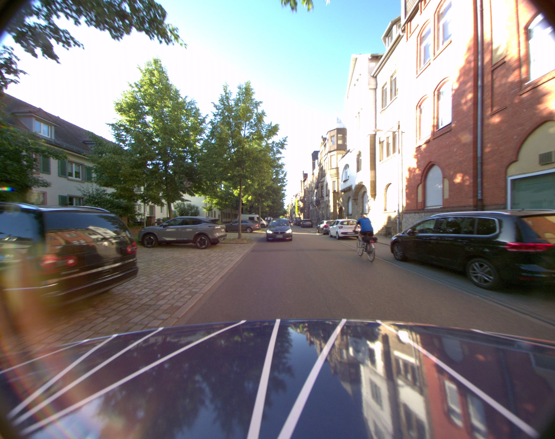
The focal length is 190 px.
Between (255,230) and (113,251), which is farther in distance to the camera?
(255,230)

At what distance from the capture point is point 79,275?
291 centimetres

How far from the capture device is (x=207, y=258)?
8.21 meters

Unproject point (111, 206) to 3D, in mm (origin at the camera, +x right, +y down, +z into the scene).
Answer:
(-13312, -1174, 15569)

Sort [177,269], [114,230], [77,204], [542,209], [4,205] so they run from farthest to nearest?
1. [542,209]
2. [77,204]
3. [4,205]
4. [177,269]
5. [114,230]

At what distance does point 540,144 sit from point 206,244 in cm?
1257

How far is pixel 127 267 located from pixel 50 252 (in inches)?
48.0

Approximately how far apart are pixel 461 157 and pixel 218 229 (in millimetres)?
11324

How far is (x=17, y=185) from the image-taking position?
902 cm

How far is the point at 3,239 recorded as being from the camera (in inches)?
93.9

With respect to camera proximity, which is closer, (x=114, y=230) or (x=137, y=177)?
(x=114, y=230)

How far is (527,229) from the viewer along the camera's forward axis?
3602mm

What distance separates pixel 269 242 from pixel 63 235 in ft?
36.1

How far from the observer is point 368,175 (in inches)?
649

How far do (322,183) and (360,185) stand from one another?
1758 centimetres

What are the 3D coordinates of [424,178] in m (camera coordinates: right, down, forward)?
(7.77, -2.28, 10.39)

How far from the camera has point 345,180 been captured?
75.2 ft

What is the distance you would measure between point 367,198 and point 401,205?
223 inches

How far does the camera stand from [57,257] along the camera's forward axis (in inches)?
103

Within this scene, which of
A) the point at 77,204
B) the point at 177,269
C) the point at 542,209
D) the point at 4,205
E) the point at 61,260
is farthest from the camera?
the point at 542,209

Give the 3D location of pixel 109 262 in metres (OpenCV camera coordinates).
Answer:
(-2.92, 0.70, 3.37)

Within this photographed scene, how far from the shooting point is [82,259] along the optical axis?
116 inches

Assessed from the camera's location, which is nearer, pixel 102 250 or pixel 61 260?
pixel 61 260
